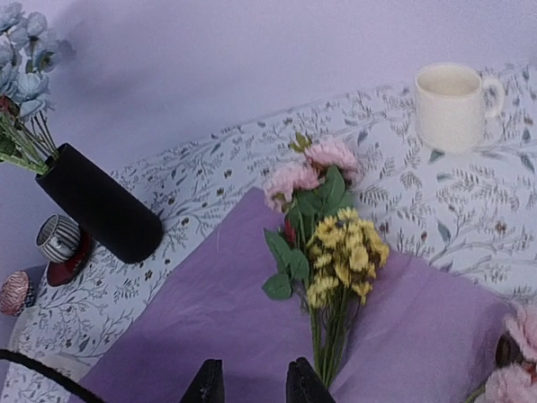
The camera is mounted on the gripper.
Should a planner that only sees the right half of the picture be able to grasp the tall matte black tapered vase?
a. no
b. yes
a. no
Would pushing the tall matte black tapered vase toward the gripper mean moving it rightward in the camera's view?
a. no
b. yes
b. yes
